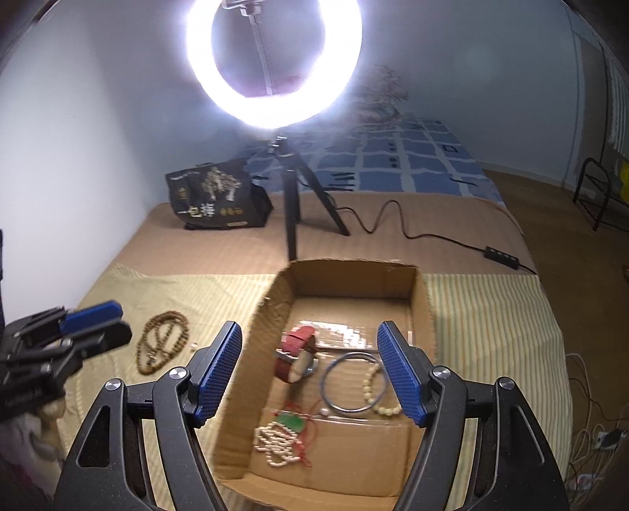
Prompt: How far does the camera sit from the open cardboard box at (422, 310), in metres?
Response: 0.233 metres, roughly.

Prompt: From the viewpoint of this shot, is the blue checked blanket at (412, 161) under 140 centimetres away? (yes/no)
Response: Yes.

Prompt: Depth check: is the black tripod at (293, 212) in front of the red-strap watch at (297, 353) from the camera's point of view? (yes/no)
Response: No.

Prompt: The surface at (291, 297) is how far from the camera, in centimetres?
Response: About 31.5 centimetres from the camera.

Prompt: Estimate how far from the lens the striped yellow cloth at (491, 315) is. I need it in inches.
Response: About 9.6 inches from the camera.

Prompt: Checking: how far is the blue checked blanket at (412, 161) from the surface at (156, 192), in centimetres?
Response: 82.8 centimetres or so.

